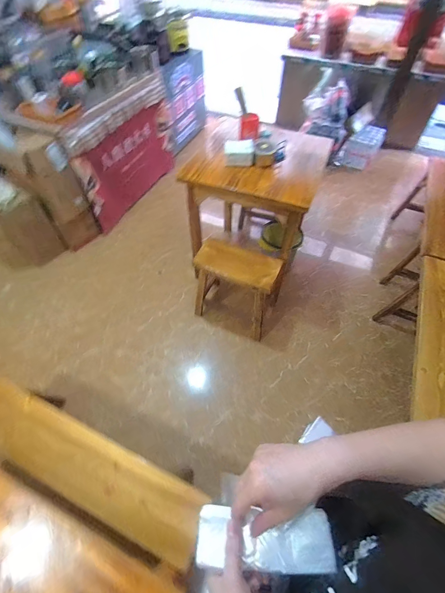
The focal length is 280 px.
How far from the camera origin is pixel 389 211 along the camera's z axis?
2433 millimetres

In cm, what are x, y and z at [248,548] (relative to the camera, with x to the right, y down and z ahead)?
(3.0, 28.3, 31.4)

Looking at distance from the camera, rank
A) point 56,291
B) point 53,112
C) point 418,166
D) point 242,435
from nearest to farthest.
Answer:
point 242,435 < point 53,112 < point 56,291 < point 418,166

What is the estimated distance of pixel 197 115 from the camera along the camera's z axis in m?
2.42

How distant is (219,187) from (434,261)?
100.8cm

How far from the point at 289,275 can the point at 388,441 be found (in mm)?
1489

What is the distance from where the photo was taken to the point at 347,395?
4.547ft

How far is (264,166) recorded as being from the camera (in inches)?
49.66

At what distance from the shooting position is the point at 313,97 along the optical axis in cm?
226.2

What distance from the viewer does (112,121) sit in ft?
5.36

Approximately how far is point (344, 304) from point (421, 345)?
661 mm

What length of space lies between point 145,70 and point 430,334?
2.13 metres

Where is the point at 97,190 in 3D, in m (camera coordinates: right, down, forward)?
(-0.770, -0.653, 1.728)

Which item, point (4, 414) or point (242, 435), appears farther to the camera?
point (242, 435)

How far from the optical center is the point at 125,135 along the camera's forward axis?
73.22 inches

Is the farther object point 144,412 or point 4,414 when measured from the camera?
point 144,412

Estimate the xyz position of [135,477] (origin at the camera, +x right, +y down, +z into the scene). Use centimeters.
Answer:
(-25.4, 52.8, 81.9)

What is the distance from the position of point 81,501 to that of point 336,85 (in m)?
2.79

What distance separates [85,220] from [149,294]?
2.089ft

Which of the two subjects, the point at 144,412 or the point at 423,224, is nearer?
the point at 144,412

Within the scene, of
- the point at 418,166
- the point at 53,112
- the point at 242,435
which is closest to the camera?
the point at 242,435

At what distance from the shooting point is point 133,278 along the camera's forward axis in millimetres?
1716

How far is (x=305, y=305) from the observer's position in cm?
170.7
